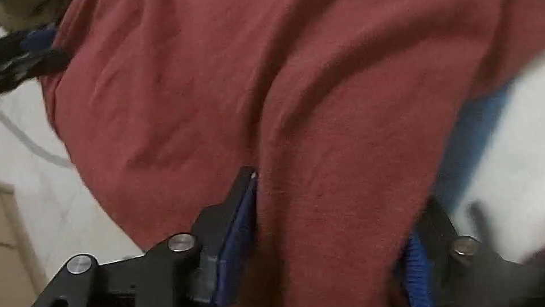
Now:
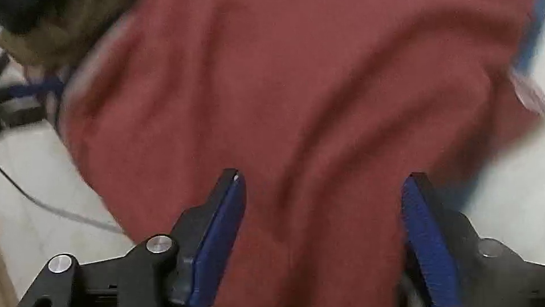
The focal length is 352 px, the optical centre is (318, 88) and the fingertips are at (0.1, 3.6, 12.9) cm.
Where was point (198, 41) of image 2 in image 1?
out of view
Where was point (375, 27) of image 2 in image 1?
out of view
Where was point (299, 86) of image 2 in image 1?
out of view
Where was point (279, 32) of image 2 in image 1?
out of view
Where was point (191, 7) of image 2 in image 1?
out of view
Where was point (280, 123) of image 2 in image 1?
[249, 36]
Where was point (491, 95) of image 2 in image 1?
out of view
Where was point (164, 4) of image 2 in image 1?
out of view
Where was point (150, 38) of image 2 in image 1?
out of view
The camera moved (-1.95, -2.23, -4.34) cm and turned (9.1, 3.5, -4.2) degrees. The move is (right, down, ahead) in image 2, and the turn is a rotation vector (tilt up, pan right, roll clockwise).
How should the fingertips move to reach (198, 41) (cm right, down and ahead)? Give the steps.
Match in image 1: out of view, so can't triangulate
Depth ~ 25.5 cm
Right of the camera ~ -9.1 cm
Down from the camera ~ -3.6 cm
From the fingertips = (right, down, depth) - fingertips = (-9.1, -3.6, 25.5) - (0.1, 3.6, 12.9) = (-9.2, -7.2, 12.6) cm
Between the fingers? no
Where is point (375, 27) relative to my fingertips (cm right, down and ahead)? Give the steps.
Match in image 1: out of view, so can't triangulate
Depth ~ 23.1 cm
Right of the camera = (x - centre x) * depth / focal length = (375 - 318) * 23.1 / 352 = 3.7 cm
Down from the camera = (y - centre y) * depth / focal length = (27 - 88) * 23.1 / 352 = -4.0 cm
From the fingertips = (right, down, depth) - fingertips = (3.7, -4.0, 23.1) - (0.1, 3.6, 12.9) = (3.6, -7.6, 10.2) cm
Between the fingers? no
